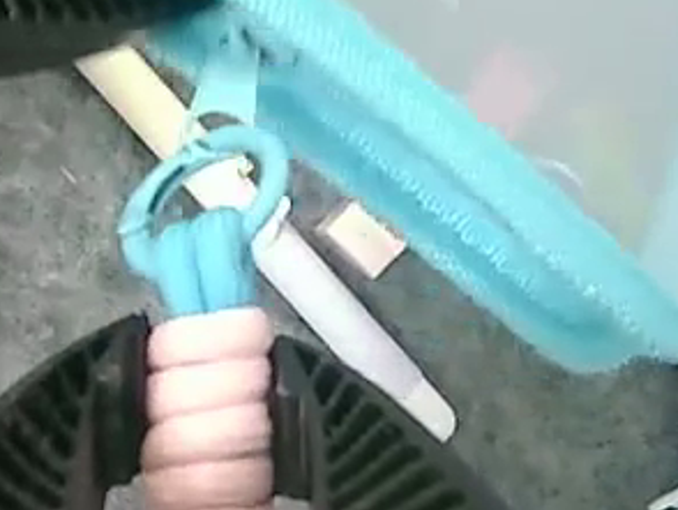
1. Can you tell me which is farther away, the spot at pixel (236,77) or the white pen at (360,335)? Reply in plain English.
Comparing the white pen at (360,335) and the spot at pixel (236,77), the more distant object is the white pen at (360,335).
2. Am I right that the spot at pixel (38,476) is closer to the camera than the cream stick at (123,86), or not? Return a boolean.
True
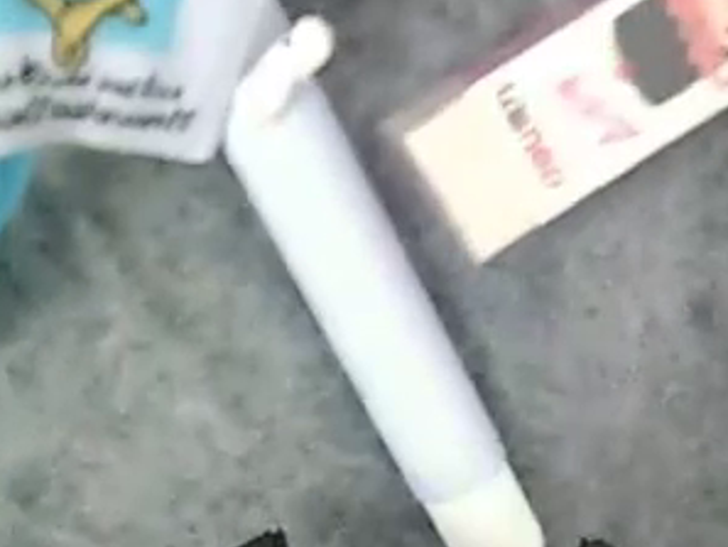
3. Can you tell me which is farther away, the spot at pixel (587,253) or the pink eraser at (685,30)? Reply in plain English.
Comparing the pink eraser at (685,30) and the spot at pixel (587,253), the more distant object is the spot at pixel (587,253).
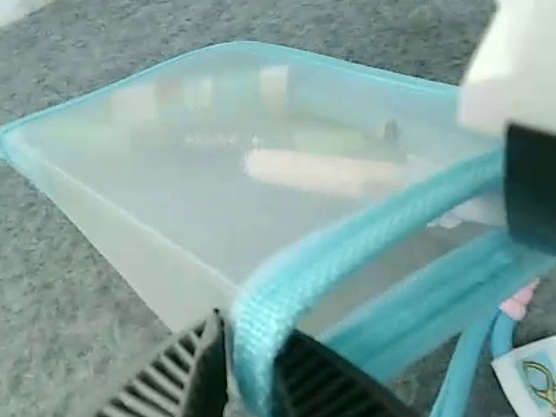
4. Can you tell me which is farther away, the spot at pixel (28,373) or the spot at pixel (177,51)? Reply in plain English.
Comparing the spot at pixel (177,51) and the spot at pixel (28,373), the more distant object is the spot at pixel (177,51).
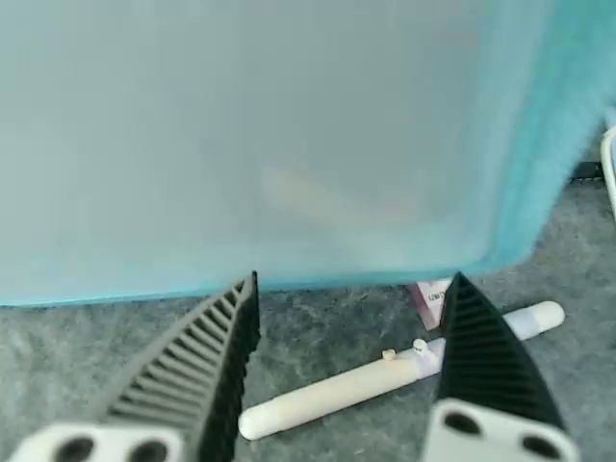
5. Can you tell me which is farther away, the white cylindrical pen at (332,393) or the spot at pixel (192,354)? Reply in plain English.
Comparing the spot at pixel (192,354) and the white cylindrical pen at (332,393), the more distant object is the white cylindrical pen at (332,393).
